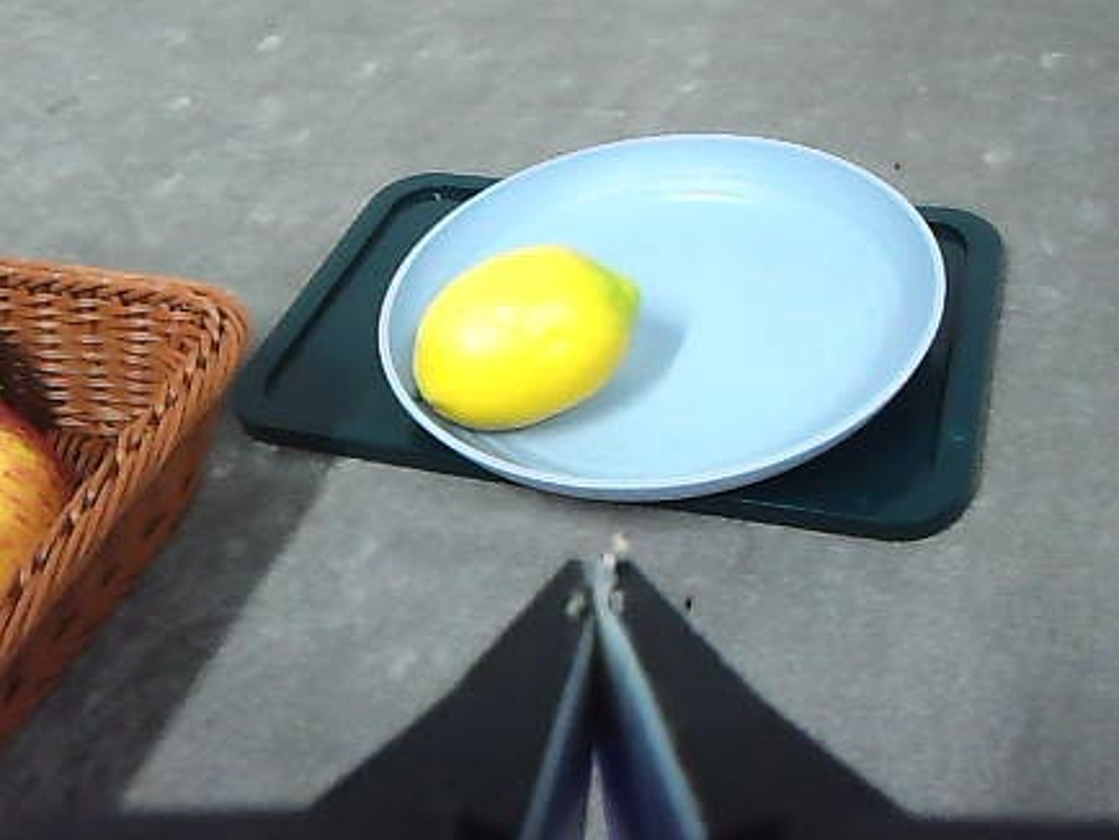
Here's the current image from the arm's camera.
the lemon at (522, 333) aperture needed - 7.0 centimeters
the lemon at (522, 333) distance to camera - 36.7 centimeters
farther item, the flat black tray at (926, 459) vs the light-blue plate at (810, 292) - the light-blue plate
